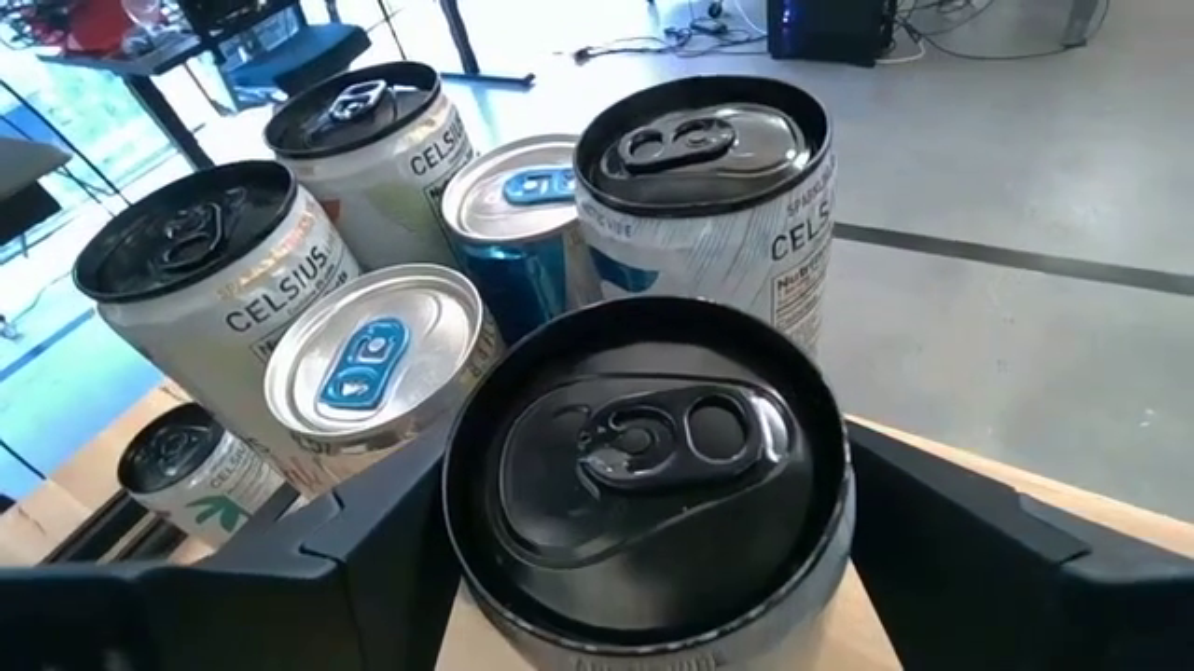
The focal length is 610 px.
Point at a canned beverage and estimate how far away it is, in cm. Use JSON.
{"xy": [706, 164], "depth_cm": 12.2}
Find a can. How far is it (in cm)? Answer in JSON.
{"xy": [209, 263], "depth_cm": 13.8}
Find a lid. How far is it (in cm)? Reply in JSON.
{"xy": [200, 222], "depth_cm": 14.9}
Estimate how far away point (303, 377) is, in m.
0.135
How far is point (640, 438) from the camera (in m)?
0.082
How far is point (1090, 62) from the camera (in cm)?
211.5
